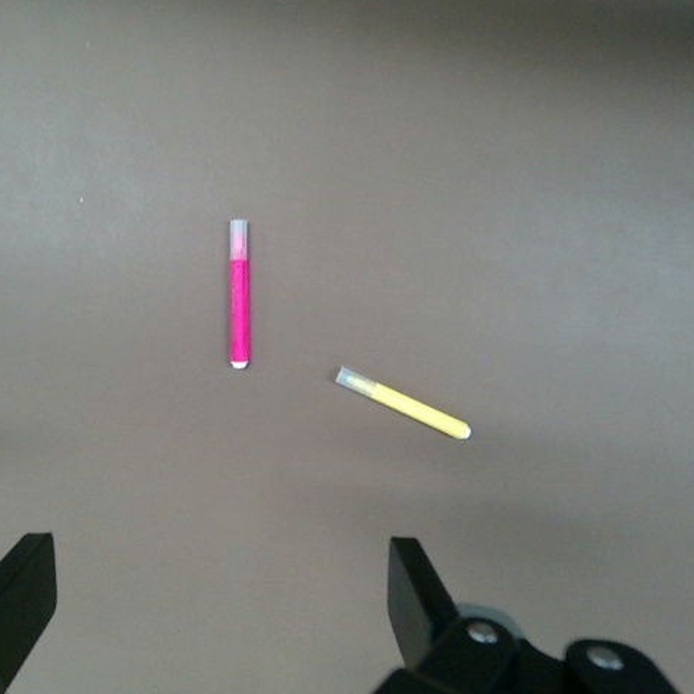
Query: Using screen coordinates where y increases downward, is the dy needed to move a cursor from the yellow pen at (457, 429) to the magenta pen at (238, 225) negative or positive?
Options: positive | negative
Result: negative
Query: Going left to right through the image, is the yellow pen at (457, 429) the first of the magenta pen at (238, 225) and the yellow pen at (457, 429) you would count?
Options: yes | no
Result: no
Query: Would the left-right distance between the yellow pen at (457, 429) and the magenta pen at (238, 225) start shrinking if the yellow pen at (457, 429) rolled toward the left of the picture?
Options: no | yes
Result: yes
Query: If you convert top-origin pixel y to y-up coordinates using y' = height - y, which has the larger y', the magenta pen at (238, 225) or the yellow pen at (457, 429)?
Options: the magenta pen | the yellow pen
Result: the magenta pen
